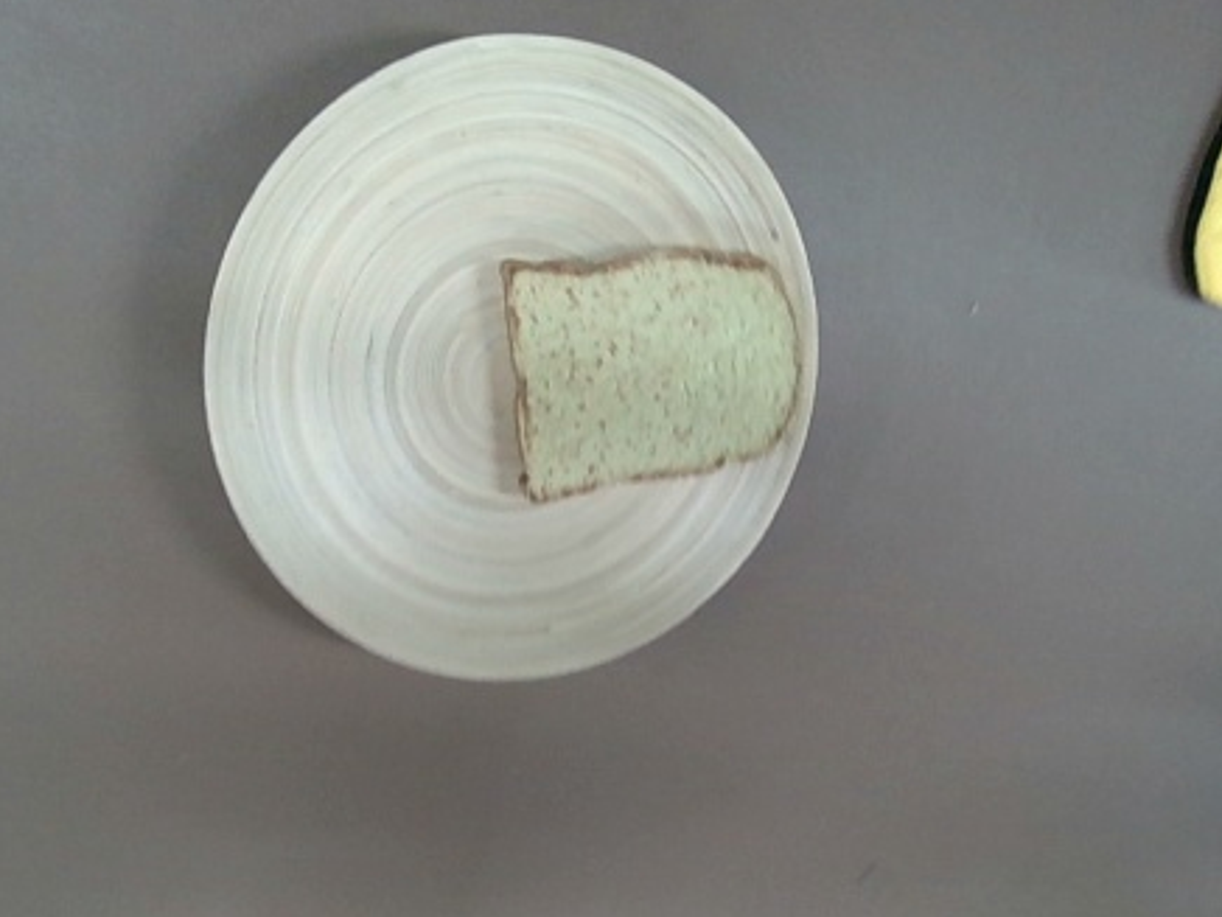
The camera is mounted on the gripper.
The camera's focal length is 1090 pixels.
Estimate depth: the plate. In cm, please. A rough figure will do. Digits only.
52
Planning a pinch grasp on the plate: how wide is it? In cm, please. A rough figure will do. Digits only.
29
